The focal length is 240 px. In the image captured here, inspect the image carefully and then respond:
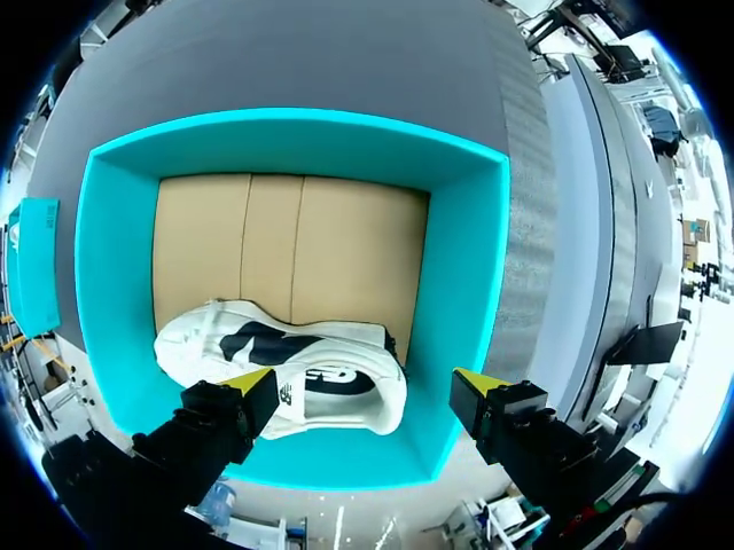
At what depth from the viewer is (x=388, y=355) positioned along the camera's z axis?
8.77 inches

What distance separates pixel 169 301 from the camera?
0.241 metres

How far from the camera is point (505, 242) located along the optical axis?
5.68 inches

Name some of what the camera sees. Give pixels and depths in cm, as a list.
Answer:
- navy side logo (266,345): 20.1 cm

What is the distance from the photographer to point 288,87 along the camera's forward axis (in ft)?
0.745

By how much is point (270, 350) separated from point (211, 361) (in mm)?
61

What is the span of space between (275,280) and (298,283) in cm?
2.7

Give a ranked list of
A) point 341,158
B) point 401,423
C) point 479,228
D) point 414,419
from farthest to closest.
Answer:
1. point 401,423
2. point 414,419
3. point 341,158
4. point 479,228

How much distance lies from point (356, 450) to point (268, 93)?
439 millimetres

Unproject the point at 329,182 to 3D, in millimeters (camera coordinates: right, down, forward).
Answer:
(-39, -109, 251)

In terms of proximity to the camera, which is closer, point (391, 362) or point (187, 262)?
point (391, 362)

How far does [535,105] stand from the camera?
10.89 inches

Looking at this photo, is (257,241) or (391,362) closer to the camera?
(391,362)

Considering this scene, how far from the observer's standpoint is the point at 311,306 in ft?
0.876

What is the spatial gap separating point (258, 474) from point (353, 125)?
0.290 m

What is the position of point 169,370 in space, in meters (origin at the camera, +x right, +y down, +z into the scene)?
(-0.223, 0.102, 0.194)

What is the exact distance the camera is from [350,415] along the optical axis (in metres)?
0.200

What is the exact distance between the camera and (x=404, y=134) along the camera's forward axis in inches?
5.08
